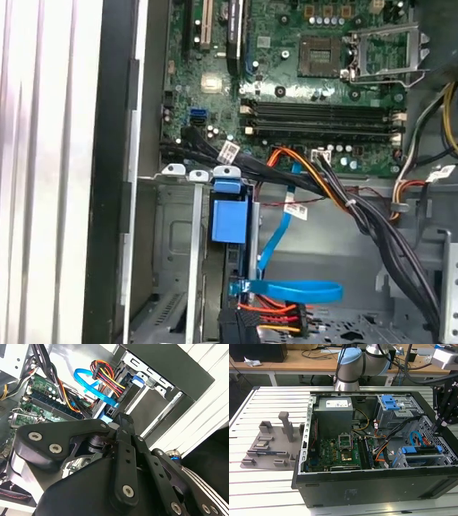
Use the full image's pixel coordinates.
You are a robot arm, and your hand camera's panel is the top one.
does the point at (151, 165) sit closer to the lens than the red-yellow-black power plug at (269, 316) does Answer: nope
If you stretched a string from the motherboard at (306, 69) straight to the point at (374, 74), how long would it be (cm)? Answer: It's about 7cm.
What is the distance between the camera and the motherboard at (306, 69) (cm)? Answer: 37cm, roughly.
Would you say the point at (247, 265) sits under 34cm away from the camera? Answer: yep
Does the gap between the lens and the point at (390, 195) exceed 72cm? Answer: nope
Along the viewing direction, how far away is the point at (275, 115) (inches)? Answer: The depth is 14in.
